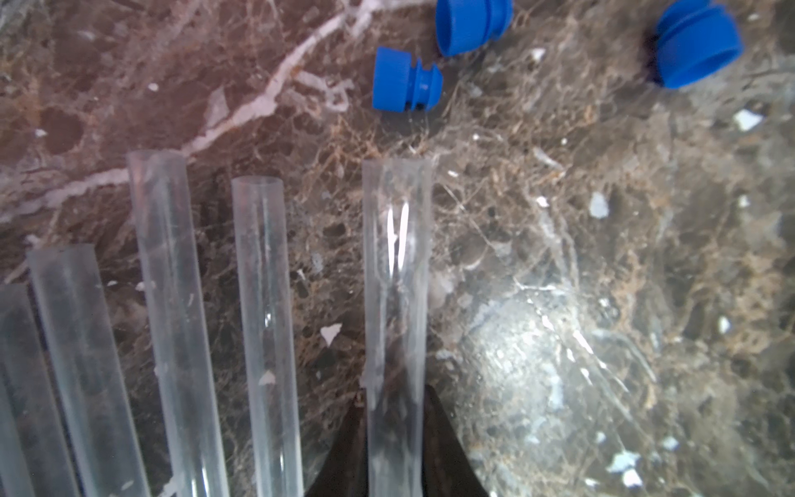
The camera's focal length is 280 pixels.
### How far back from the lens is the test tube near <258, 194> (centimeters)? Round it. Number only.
10

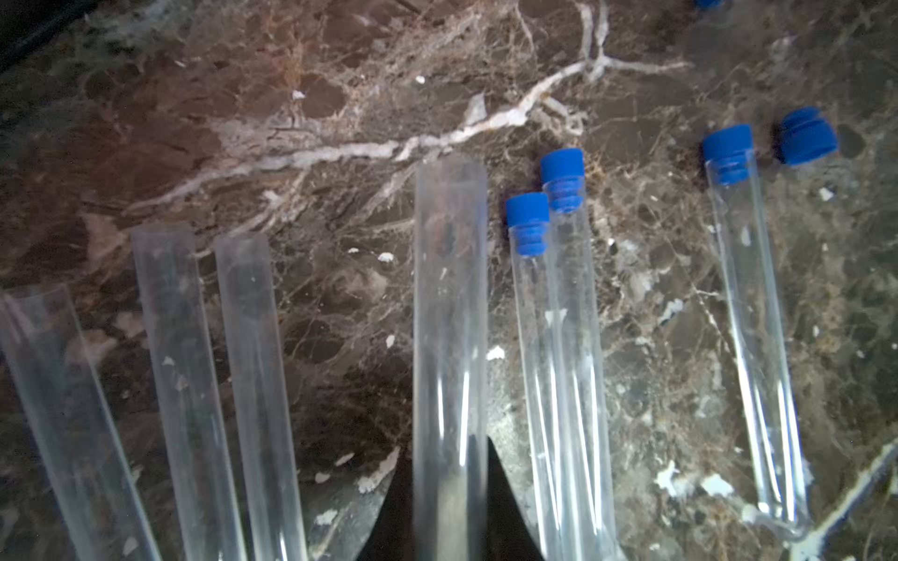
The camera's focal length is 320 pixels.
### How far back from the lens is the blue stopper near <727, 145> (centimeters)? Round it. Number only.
13

